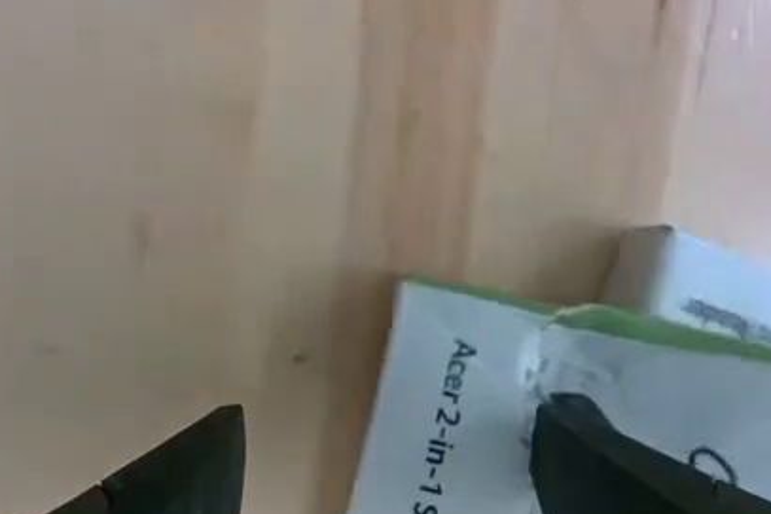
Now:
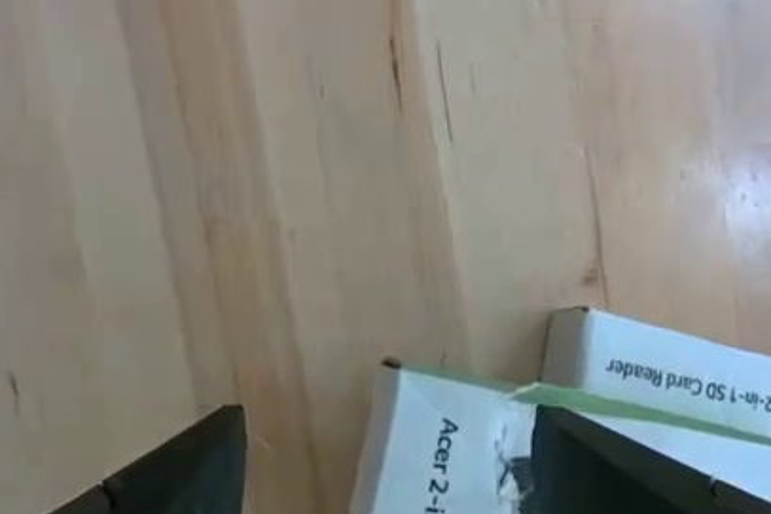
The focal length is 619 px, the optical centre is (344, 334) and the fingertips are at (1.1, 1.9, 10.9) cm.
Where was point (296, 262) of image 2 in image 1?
[488, 183]
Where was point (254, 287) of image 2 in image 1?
[435, 197]
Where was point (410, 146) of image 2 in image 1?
[652, 89]
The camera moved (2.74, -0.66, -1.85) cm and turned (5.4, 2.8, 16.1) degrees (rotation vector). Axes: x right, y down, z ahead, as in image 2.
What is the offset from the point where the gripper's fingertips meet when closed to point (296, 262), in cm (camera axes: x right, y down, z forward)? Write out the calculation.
Match in image 1: (488, 183)
Lens distortion: small
Corrected for the turn = (488, 183) rotated by (-5.4, -2.8, -16.1) degrees = (416, 215)
Shift in x = 416 - 296 = 120 px
Pixels from centre = 416 - 344 = 72 px
Depth = (focal length × move right - pixels from centre × move ahead) / shift = (619 × 2.74 - 72 × (-1.85)) / 120 = (1696.06 - (-133.2)) / 120 = 1829.26 / 120 = 15.2 cm
Right of the camera = (x - centre x) × depth / focal length = (296 - 344) × 15.2 / 619 = -1.2 cm
Down from the camera = (y - centre y) × depth / focal length = (262 - 334) × 15.2 / 619 = -1.8 cm
From the fingertips = (right, down, depth) - fingertips = (-1.2, -1.8, 15.2) - (1.1, 1.9, 10.9) = (-2.3, -3.7, 4.3) cm
Between the fingers? no
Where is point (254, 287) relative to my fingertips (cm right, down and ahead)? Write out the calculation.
Match in image 1: (435, 197)
Lens distortion: small
Corrected for the turn = (435, 197) rotated by (-5.4, -2.8, -16.1) degrees = (371, 242)
Shift in x = 371 - 254 = 117 px
Pixels from centre = 371 - 344 = 27 px
Depth = (focal length × move right - pixels from centre × move ahead) / shift = (619 × 2.74 - 27 × (-1.85)) / 117 = (1696.06 - (-49.95)) / 117 = 1746.01 / 117 = 14.9 cm
Right of the camera = (x - centre x) × depth / focal length = (254 - 344) × 14.9 / 619 = -2.2 cm
Down from the camera = (y - centre y) × depth / focal length = (287 - 334) × 14.9 / 619 = -1.1 cm
From the fingertips = (right, down, depth) - fingertips = (-2.2, -1.1, 14.9) - (1.1, 1.9, 10.9) = (-3.3, -3.0, 4.0) cm
Between the fingers? no
